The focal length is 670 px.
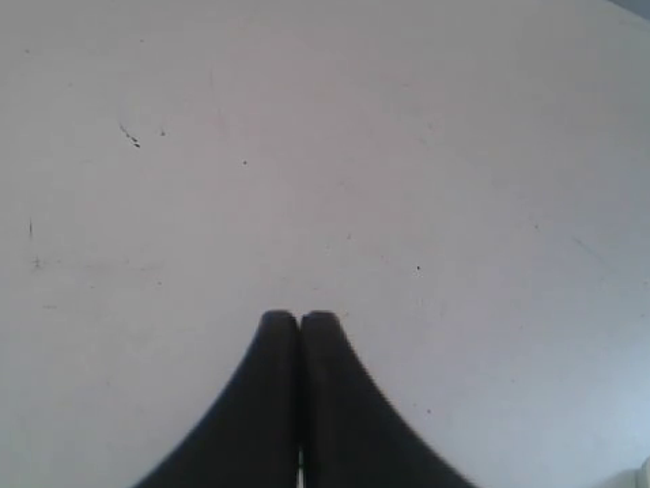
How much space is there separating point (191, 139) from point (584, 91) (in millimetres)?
349

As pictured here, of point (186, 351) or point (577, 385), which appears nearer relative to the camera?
point (186, 351)

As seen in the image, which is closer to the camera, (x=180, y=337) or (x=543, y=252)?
(x=180, y=337)

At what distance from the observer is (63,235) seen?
0.25m

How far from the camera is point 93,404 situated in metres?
0.22

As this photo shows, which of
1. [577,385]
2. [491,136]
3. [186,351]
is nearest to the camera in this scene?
[186,351]

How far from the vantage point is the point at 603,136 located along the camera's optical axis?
0.49 meters

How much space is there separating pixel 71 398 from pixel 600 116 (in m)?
0.44

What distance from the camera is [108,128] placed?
290 mm

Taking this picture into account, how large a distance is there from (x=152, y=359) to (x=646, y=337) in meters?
0.26

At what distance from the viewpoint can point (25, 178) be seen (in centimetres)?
25.6

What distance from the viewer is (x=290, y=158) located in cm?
33.2

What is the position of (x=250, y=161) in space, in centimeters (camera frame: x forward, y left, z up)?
(31.8, 3.6, 4.0)

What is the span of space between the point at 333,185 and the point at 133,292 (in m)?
0.12

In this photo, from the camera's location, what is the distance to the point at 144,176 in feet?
0.93

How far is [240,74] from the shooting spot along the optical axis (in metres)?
0.35

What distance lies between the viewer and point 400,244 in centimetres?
33.0

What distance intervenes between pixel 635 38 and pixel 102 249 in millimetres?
577

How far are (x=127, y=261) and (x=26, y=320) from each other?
0.04 metres

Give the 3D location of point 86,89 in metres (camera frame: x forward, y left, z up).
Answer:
(0.298, 0.110, 0.071)

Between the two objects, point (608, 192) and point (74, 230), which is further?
point (608, 192)

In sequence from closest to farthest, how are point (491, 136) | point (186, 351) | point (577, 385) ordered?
point (186, 351)
point (577, 385)
point (491, 136)

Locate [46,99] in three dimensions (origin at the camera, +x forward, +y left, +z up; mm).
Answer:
(284, 122, 63)
